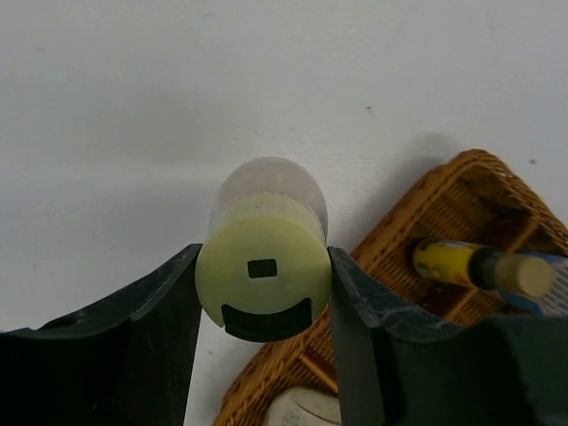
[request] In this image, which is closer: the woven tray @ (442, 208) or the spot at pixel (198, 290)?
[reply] The spot at pixel (198, 290)
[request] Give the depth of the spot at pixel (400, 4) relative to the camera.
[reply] 16.6 inches
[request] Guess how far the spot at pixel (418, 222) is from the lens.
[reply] 16.5 inches
